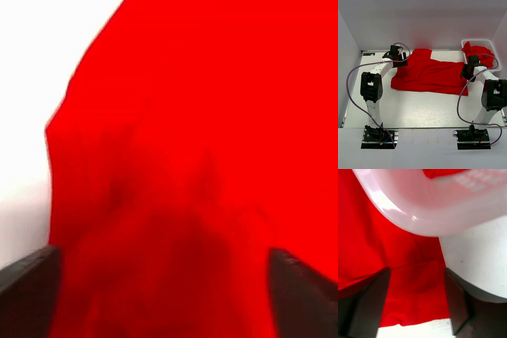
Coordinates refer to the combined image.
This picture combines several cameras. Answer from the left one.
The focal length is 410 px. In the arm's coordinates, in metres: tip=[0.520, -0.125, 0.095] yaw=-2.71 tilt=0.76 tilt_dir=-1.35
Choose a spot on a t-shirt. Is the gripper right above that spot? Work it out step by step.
T-shirt: at (164, 301)
Going straight down, the gripper lands at: (141, 224)
Offset right in the image ≈ 0.013 m
Offset up in the image ≈ -0.044 m
Image right, in the arm's axes = (cos(yaw), sin(yaw)) = (cos(-2.71), sin(-2.71)) = (-0.908, -0.418)
Image up, in the arm's axes = (-sin(yaw), cos(yaw)) = (0.418, -0.908)
Move = offset right · image right + offset up · image up = 0.013 · (-0.908, -0.418) + (-0.044) · (0.418, -0.908) = (-0.030, 0.035) m
Target = tip + move = (0.520, -0.125) + (-0.030, 0.035) = (0.490, -0.090) m
Length of the move = √((-0.030)² + 0.035²) = 0.046 m
Lined up (within 0.02 m)? 0.046 ≥ 0.02, so no
